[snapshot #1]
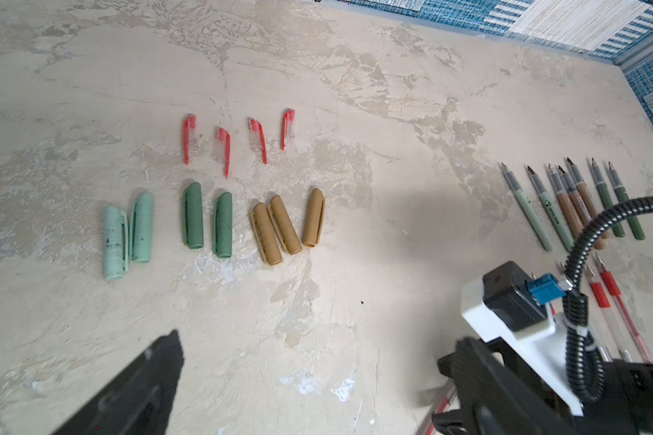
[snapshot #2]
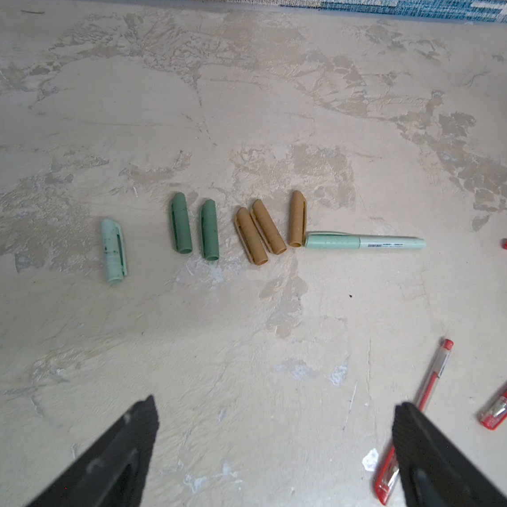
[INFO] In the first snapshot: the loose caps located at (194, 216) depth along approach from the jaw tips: 0.183m.
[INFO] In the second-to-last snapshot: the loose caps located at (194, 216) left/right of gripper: Left.
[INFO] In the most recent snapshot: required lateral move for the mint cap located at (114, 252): Left.
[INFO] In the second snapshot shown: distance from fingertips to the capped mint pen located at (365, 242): 0.247m.
